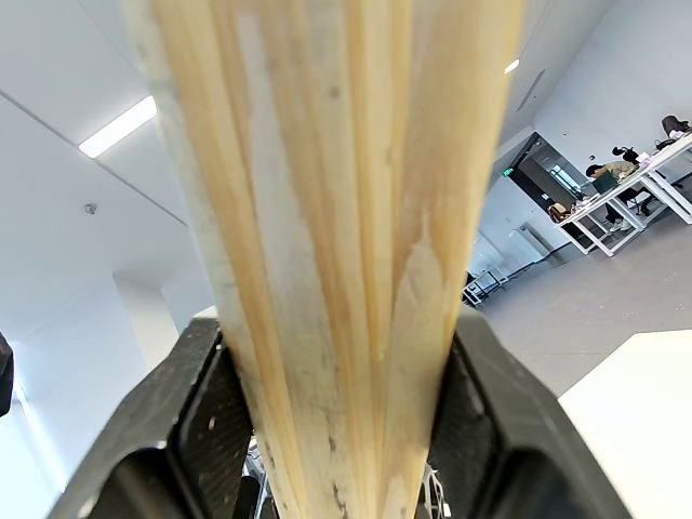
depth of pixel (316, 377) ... 0.064 m
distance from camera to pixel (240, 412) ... 0.073 m
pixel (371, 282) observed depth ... 0.055 m
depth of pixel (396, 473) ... 0.079 m
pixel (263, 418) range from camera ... 0.074 m
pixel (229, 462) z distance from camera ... 0.069 m
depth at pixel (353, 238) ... 0.052 m
